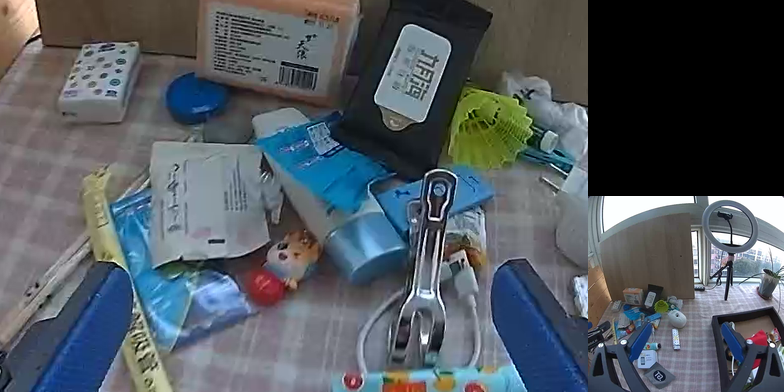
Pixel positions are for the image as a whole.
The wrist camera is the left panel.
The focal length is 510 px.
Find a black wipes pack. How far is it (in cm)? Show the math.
Location: (417, 77)
Endpoints: (366, 59), (458, 97)
Apparent size = sqrt((458 - 366)^2 + (97 - 59)^2) = 100 px
Real size: about 6.8 cm
Depth = focal length * real size / apparent size = 510 * 6.8 / 100 = 34.7 cm
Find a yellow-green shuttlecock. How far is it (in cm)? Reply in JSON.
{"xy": [491, 127], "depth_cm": 35.1}
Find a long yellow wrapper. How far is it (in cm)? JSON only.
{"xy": [157, 379], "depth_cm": 22.6}
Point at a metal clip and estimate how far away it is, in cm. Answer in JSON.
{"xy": [425, 268], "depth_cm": 25.9}
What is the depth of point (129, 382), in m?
0.243
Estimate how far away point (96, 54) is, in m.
0.395
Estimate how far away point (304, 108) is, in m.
0.389
